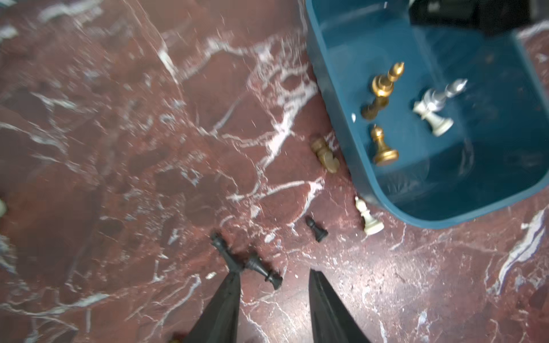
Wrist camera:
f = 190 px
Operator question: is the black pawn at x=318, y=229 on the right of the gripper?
yes
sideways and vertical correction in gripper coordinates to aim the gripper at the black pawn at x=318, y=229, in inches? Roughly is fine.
right 2 inches, down 2 inches
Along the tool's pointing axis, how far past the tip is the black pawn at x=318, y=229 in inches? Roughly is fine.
4 inches
